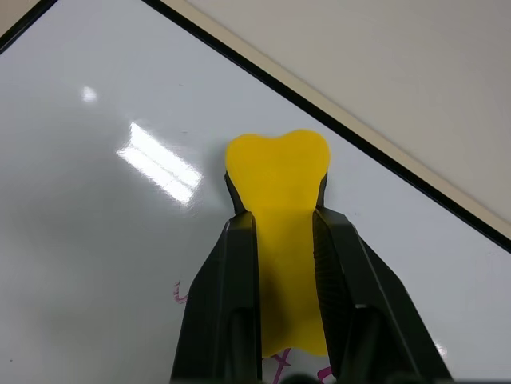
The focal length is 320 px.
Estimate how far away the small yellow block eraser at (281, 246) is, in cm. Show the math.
Actual span: about 6.7 cm
Edge pixels: (277, 137), (286, 348)
Span in the image = sqrt((286 - 277)^2 + (348 - 137)^2) = 211 px
Distance = focal length * actual span / span in the image = 320 * 6.7 / 211 = 10.2 cm
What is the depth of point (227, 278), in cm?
6.6
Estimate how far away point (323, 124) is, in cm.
12.4
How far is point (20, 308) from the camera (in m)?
0.10
